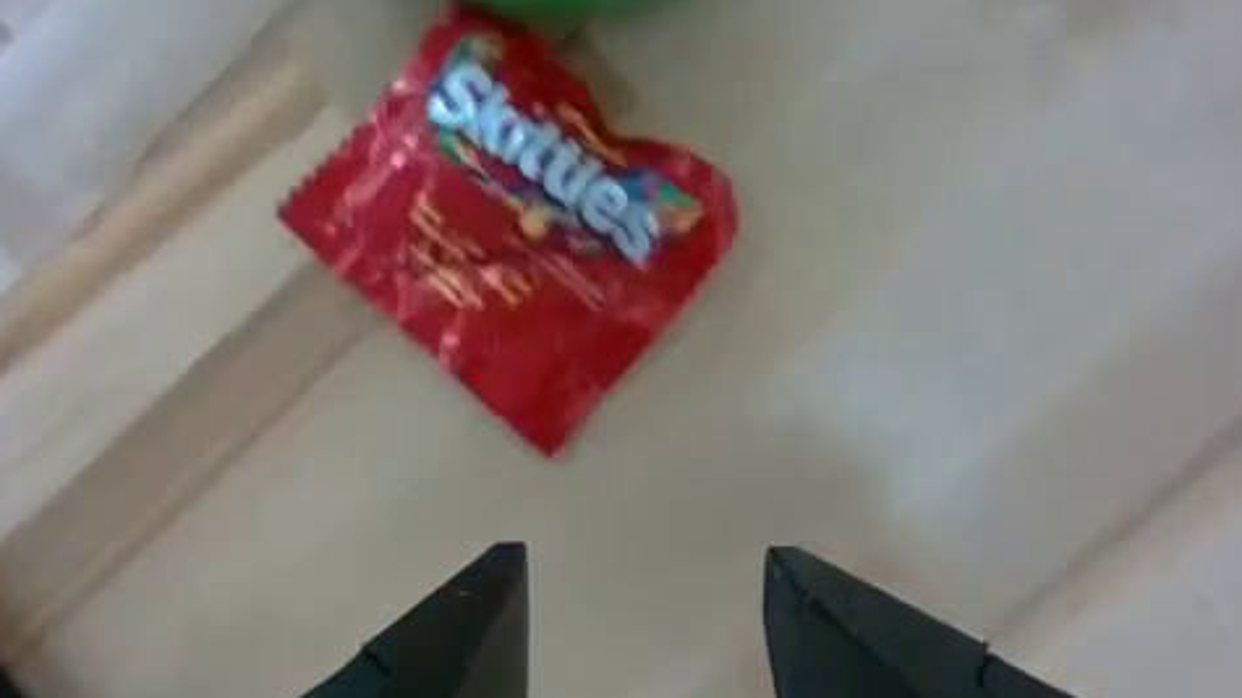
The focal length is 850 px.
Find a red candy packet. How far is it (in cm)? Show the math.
Position in the image: (532, 231)
Edges: (379, 99), (657, 334)
Apparent size = sqrt((657 - 379)**2 + (334 - 99)**2) = 364 px
Physical size ~ 8.1 cm
Depth = focal length * physical size / apparent size = 850 * 8.1 / 364 = 18.9 cm
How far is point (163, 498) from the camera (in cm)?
19.9
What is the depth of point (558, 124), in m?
0.181
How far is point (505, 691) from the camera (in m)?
0.086
